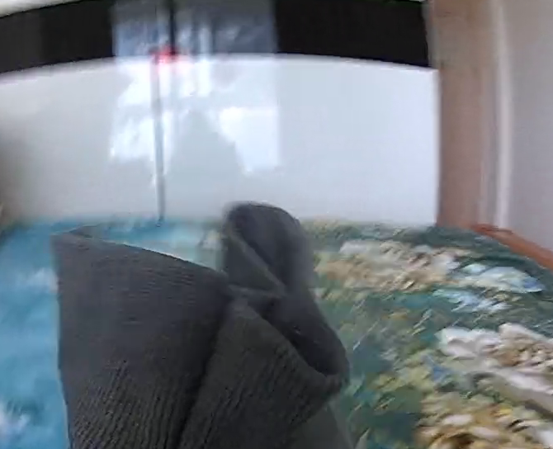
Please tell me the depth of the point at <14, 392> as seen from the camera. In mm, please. 441
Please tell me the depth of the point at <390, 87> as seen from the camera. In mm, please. 1827
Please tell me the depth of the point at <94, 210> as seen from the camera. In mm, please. 1751
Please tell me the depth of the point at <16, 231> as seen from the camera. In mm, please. 1393
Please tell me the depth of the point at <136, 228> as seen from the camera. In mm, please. 1359
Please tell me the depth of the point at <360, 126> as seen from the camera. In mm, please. 1830
